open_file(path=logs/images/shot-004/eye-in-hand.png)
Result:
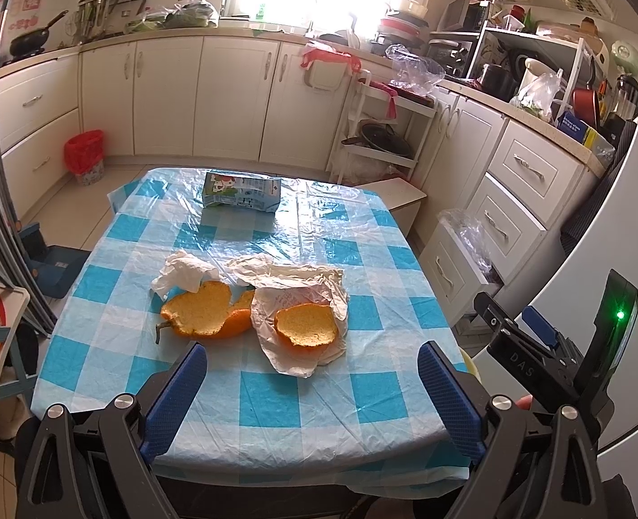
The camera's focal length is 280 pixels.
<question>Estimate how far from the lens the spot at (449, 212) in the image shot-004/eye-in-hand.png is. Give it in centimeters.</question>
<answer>85.1</answer>
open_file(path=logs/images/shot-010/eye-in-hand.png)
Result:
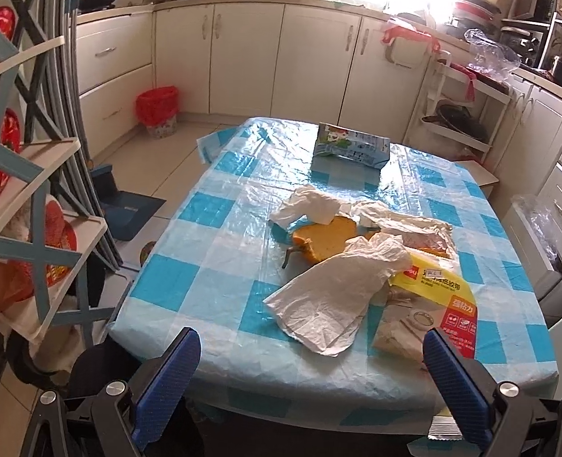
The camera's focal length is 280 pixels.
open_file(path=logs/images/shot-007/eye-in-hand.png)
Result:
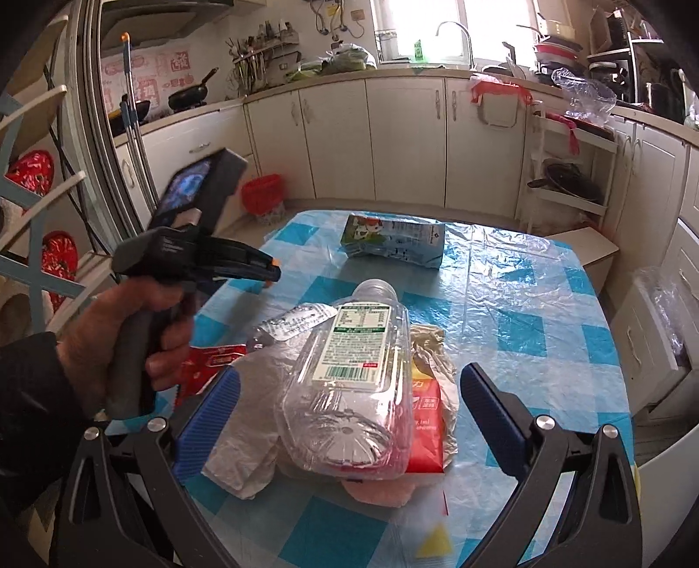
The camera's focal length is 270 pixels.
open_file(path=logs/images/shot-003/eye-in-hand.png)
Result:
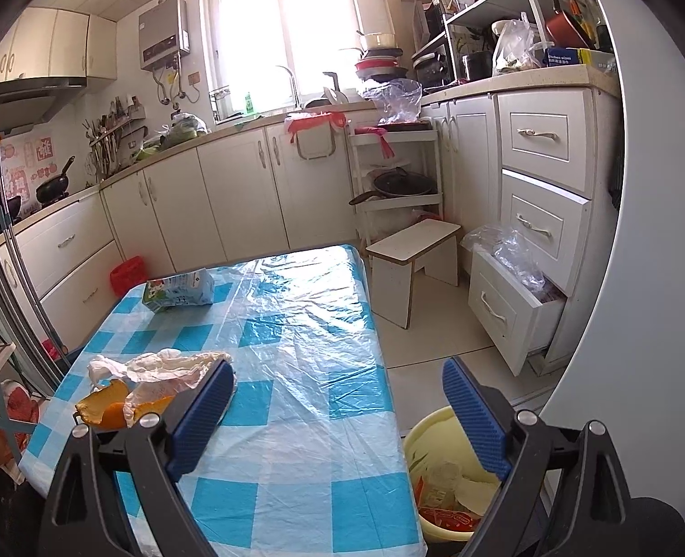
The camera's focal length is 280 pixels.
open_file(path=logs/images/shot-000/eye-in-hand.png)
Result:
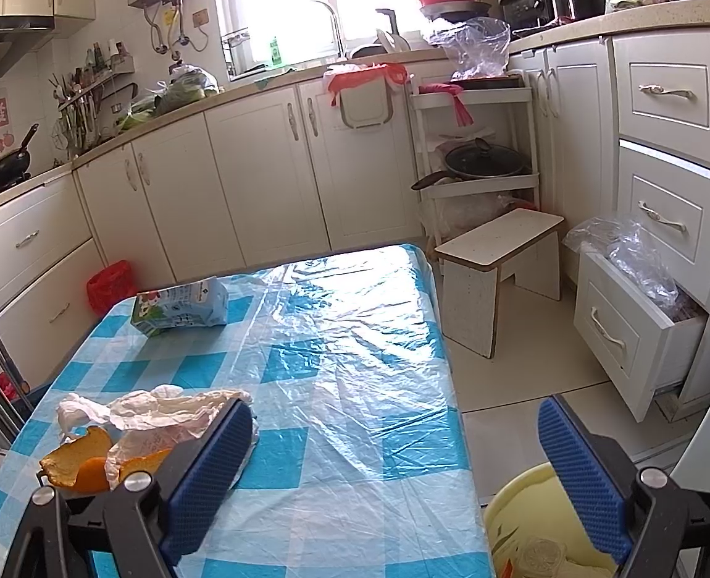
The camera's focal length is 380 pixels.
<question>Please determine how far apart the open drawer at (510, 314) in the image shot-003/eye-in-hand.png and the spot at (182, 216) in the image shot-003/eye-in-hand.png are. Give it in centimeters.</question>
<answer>154.4</answer>
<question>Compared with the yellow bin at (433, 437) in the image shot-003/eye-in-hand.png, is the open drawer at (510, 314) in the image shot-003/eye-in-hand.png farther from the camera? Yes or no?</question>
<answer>yes</answer>
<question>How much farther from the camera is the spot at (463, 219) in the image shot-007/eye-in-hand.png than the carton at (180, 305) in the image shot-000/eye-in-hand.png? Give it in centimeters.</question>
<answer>82.7</answer>
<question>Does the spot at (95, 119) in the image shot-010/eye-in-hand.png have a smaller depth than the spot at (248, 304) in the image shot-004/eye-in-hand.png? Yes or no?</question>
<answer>no</answer>
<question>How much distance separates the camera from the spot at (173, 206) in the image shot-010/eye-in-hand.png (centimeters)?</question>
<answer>99.9</answer>
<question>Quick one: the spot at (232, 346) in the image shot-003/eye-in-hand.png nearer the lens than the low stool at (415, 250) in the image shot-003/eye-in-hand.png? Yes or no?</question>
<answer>yes</answer>
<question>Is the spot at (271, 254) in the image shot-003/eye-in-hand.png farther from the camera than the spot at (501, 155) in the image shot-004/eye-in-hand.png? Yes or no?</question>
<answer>yes</answer>
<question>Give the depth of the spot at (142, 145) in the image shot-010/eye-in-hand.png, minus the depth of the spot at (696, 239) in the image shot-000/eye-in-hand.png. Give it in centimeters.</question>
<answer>92.4</answer>
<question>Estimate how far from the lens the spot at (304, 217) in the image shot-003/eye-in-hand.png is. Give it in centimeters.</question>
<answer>138.3</answer>
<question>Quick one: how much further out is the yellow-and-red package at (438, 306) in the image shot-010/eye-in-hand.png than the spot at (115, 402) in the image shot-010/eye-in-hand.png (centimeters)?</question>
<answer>15.9</answer>
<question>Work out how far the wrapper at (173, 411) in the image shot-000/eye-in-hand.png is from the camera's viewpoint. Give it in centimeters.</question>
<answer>28.7</answer>
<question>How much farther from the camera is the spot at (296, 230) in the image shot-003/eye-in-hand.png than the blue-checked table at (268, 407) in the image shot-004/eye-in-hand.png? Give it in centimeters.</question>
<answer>119.4</answer>
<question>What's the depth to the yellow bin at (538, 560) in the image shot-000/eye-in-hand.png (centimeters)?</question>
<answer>33.4</answer>
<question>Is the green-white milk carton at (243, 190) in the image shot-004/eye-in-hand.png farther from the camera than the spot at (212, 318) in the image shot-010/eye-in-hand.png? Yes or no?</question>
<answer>yes</answer>
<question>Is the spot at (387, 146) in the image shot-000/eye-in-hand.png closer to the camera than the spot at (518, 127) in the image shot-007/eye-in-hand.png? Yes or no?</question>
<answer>no</answer>
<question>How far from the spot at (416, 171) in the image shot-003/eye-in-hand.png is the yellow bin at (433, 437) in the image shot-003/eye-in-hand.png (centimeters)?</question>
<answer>117.9</answer>
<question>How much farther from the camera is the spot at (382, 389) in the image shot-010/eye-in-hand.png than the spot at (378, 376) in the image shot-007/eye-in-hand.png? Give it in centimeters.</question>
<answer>7.7</answer>
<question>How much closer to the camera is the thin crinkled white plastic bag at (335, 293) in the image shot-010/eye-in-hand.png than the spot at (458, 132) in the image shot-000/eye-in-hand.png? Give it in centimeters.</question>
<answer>90.9</answer>
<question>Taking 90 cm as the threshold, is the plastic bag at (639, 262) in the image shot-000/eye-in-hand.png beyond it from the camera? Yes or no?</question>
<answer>no</answer>
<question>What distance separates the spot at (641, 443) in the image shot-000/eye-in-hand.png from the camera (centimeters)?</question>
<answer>54.8</answer>
